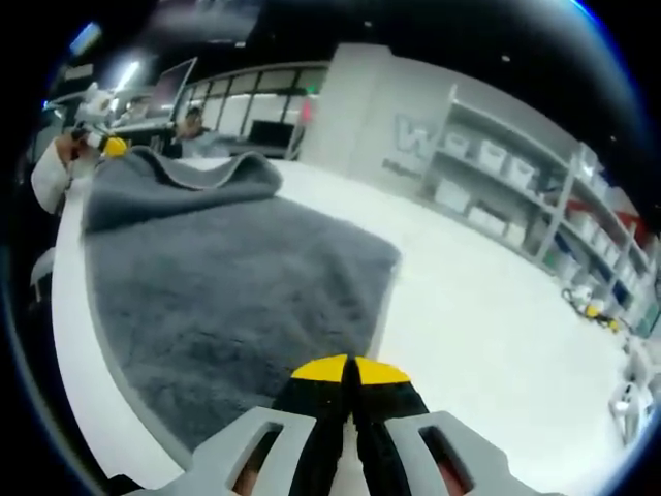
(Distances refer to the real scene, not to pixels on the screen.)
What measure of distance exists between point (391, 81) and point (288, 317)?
10.562ft

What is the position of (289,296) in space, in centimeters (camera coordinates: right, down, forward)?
(-3.8, 2.7, 14.8)

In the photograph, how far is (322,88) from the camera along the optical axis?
2.352 meters

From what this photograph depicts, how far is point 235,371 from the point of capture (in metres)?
0.087

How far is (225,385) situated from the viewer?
0.079 meters

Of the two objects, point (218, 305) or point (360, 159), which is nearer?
point (218, 305)

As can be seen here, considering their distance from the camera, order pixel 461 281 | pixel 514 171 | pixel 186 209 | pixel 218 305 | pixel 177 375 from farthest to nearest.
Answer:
pixel 514 171, pixel 461 281, pixel 186 209, pixel 218 305, pixel 177 375

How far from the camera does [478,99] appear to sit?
188.7 cm

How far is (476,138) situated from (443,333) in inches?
112.51

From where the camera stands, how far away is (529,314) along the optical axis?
0.893ft

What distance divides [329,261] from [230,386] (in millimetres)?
140

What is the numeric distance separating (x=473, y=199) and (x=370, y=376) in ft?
9.442

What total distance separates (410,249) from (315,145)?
9.152 feet

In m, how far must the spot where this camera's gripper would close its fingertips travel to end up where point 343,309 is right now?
0.035

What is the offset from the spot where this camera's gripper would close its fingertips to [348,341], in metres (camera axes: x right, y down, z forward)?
(-0.008, -0.002, 0.004)

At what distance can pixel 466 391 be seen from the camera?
4.80 inches

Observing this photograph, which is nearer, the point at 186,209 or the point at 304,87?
the point at 186,209

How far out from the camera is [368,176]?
2746 mm

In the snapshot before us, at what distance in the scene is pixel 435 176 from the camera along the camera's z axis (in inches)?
95.70

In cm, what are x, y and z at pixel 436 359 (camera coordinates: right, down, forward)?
(7.2, 7.9, 14.8)

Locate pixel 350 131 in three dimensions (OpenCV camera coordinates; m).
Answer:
(0.085, -1.599, 2.480)

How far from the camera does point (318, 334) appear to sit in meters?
0.128

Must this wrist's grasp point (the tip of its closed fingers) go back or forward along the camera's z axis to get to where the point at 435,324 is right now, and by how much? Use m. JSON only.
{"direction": "forward", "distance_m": 0.061}

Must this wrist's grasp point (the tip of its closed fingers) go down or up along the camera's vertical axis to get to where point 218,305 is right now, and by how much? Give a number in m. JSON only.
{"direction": "up", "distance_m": 0.026}

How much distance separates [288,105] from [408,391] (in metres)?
4.459

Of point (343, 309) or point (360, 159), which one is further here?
point (360, 159)

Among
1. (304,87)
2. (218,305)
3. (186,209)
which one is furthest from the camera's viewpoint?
(304,87)
